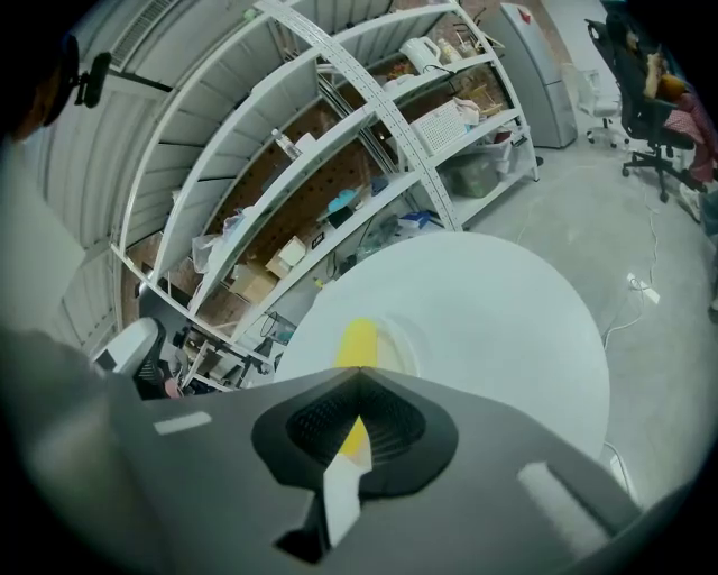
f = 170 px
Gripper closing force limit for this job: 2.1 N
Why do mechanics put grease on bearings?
Grease reduces friction and wear between the moving parts.
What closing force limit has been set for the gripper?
The gripper's closing force limit is 2.1 N.
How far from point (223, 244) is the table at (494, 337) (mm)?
1315mm
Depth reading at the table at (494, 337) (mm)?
137mm
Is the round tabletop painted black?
No, it's white.
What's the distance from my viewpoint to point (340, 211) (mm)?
924mm
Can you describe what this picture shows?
A gripper reaches over a round white table with a yellow object on it, in a room with cluttered metal shelves, office chairs and a grey floor.
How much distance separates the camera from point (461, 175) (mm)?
898mm
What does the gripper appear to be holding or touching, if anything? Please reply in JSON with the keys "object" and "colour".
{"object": "unidentified item between the jaws", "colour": "yellow and white"}
